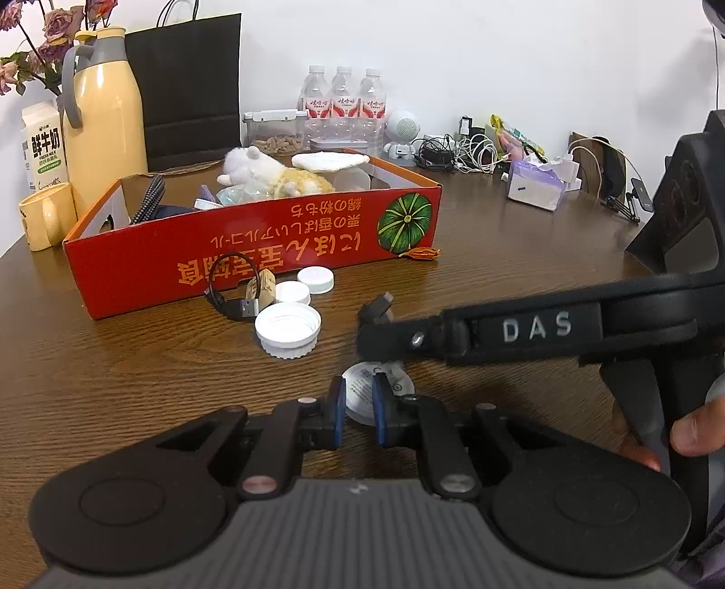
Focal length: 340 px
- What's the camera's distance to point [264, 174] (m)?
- 0.33m
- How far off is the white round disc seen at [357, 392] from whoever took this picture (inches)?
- 6in
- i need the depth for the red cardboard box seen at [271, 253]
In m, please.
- 0.26m
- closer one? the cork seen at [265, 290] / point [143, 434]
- point [143, 434]
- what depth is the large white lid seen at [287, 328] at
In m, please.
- 0.20m
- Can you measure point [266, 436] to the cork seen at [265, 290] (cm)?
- 16cm
